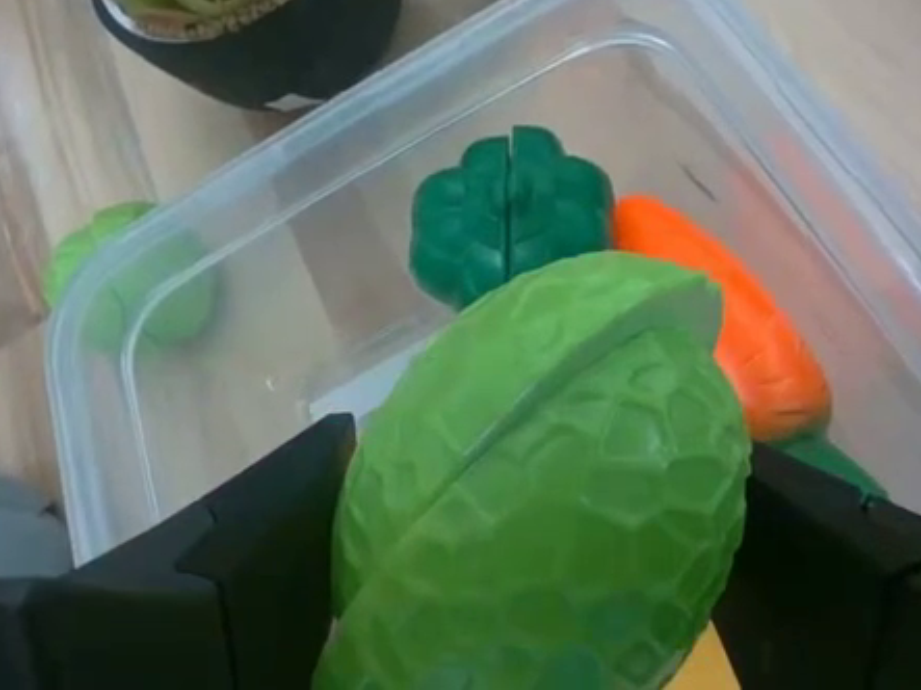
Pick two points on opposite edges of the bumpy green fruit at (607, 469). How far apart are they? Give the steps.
Actual size ≈ 4.5 cm
Edges: (348, 469), (749, 469)
Apparent size = 749 − 348 = 401 px
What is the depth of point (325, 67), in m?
0.216
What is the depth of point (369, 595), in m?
0.069
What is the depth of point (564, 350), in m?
0.067
